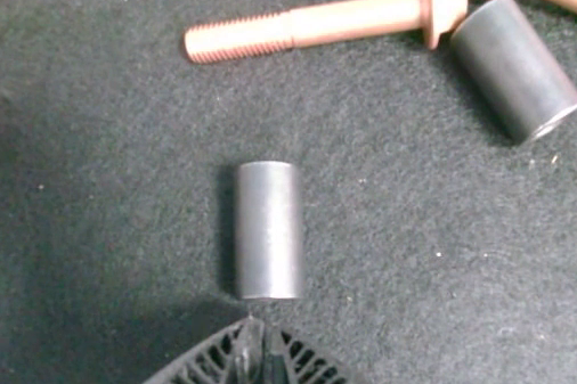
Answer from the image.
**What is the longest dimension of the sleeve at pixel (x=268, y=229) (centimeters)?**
4 cm.

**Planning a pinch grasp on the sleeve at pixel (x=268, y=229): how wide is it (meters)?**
0.02 m.

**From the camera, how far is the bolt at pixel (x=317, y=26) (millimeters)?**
145 mm.

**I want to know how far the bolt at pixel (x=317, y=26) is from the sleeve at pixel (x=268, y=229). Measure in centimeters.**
6 cm.

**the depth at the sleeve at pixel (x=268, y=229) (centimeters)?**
13 cm.

